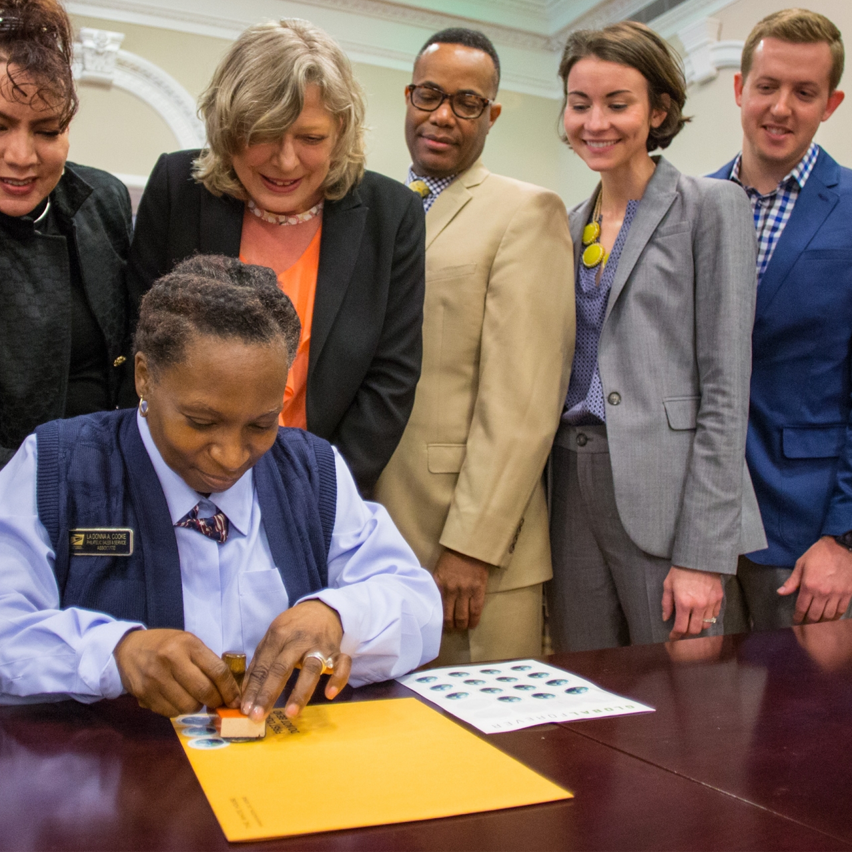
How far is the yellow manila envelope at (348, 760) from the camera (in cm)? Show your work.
Edges: (220, 827), (563, 787)
Physical size ≈ 33.2 cm
Size in the image = √((563 - 220)² + (827 - 787)²) = 345 px
Focal length ≈ 1010 px
Depth = focal length · physical size / size in the image = 1010 · 33.2 / 345 = 97.2 cm
